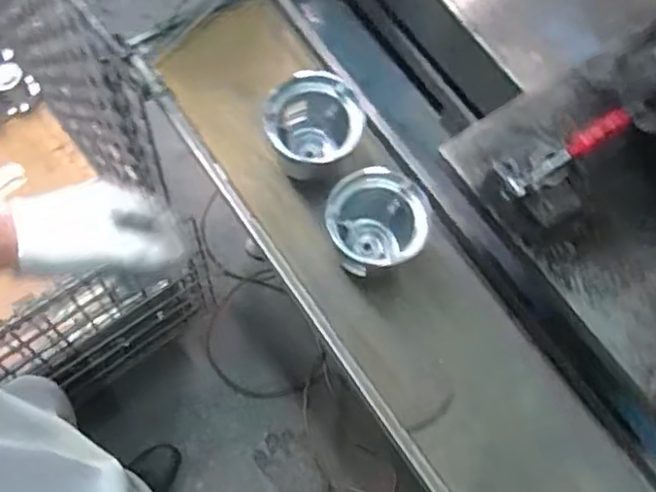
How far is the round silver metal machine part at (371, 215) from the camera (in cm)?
59.6
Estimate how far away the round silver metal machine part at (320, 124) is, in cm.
62.0
